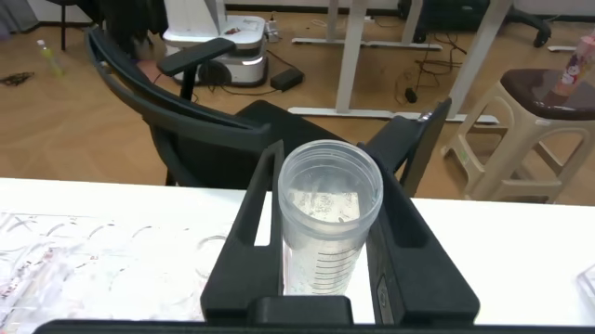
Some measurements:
> camera to point [442, 163] distance pls
No need to be exact. Say it as you would aloud.
one hundred forty-three centimetres
> camera to point [150, 96] distance pls
No need to be exact. Say it as you would aloud.
thirty-nine centimetres
> camera to point [240, 29] distance pls
No need to be exact. Say it as you would aloud.
one hundred eighty centimetres
> camera to point [447, 174] distance pls
No need to be exact. Say it as you would aloud.
one hundred thirty-eight centimetres
> camera to point [18, 149] distance pls
No need to be exact. Say it as you would aloud.
one hundred forty-three centimetres
> camera to point [161, 32] distance pls
No need to be exact. Say it as you would aloud.
two hundred thirty-five centimetres
> I'd like the distance from the camera to point [38, 119]. No need to be exact. Say it as you would aloud.
one hundred sixty centimetres
